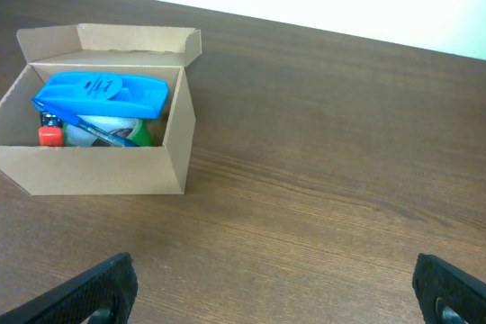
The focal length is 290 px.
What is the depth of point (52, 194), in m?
0.370
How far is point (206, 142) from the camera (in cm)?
43.6
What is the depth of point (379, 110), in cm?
50.3
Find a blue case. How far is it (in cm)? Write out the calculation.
Location: (112, 94)
Endpoints: (41, 90), (166, 98)
Size in the image = √((166 - 41)² + (98 - 90)²) = 125 px
Physical size ≈ 14.4 cm
Depth = focal length · physical size / size in the image = 290 · 14.4 / 125 = 33.4 cm
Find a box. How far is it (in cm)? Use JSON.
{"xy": [132, 49], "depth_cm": 48.5}
